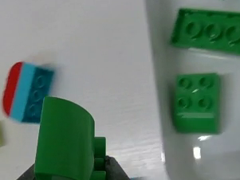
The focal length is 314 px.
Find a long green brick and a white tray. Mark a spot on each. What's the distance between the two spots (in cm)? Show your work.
Long green brick: at (216, 32), depth ≈ 24.7 cm
White tray: at (155, 54), depth ≈ 24.6 cm
Difference across the image ≈ 5.2 cm
Depth difference = 24.7 - 24.6 = 0.1 cm
Straight-line distance = sqrt(difference across the image^2 + depth difference^2) = sqrt(5.2^2 + 0.1^2) = 5.2 cm
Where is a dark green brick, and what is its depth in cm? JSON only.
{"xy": [63, 146], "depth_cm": 11.0}
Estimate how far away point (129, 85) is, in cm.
30.0
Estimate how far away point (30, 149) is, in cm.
36.5
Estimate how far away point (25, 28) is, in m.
0.38
